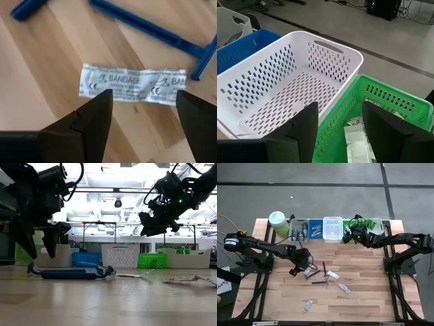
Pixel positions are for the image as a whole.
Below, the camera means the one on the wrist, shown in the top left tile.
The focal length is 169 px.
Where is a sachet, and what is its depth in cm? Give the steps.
Location: (134, 84)
Edge pixels: (80, 82), (185, 88)
Size in the image = √((185 − 80)² + (88 − 82)²) = 105 px
Real size ≈ 8.7 cm
Distance from the camera = focal length × real size ÷ size in the image = 169 × 8.7 ÷ 105 = 14.0 cm
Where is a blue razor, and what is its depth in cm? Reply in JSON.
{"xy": [160, 36], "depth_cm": 13.8}
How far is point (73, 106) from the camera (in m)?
0.142
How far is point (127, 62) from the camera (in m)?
0.144
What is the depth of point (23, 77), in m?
0.146
